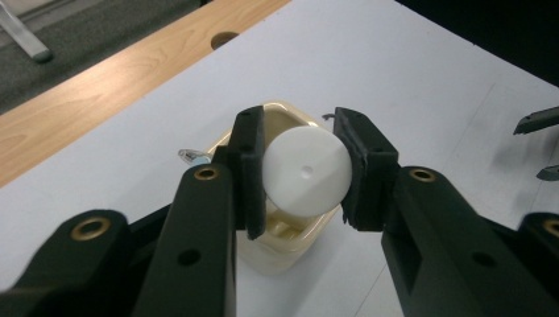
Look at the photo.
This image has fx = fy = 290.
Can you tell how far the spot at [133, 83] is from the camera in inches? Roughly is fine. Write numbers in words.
fourteen inches
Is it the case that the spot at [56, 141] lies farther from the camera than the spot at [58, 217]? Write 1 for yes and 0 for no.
1
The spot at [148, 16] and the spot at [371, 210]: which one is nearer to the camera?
the spot at [371, 210]
